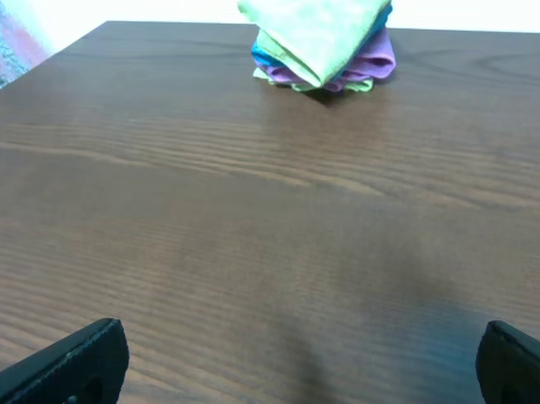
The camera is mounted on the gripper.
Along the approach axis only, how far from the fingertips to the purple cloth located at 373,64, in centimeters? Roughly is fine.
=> Close to 38 centimeters.
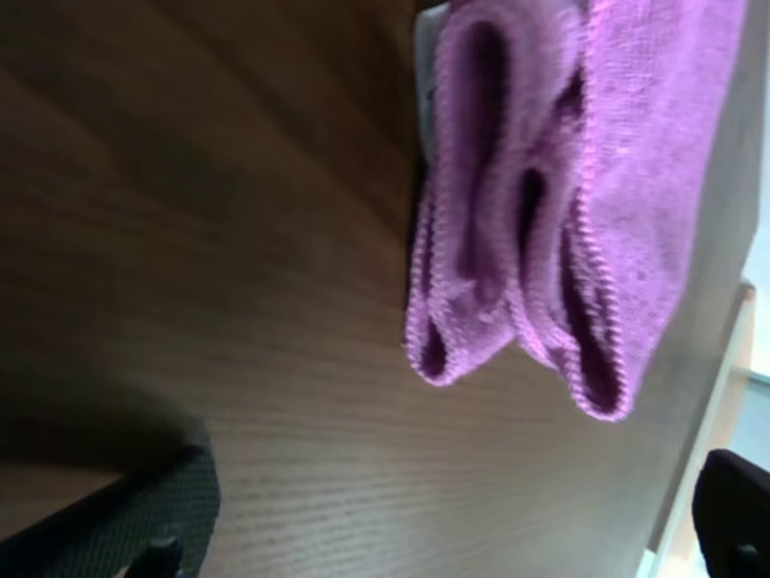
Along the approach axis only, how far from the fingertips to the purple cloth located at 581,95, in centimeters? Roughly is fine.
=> Close to 5 centimeters.
